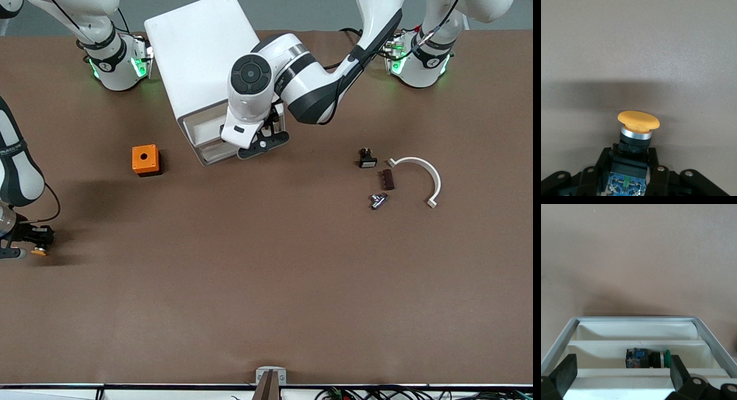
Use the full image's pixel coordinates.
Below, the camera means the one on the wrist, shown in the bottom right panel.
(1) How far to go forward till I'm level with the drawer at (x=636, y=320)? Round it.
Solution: ~18 cm
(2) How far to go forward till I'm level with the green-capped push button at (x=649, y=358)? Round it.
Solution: ~10 cm
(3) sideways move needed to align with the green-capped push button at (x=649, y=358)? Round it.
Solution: right 4 cm
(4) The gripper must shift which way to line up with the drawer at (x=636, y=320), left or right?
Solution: right
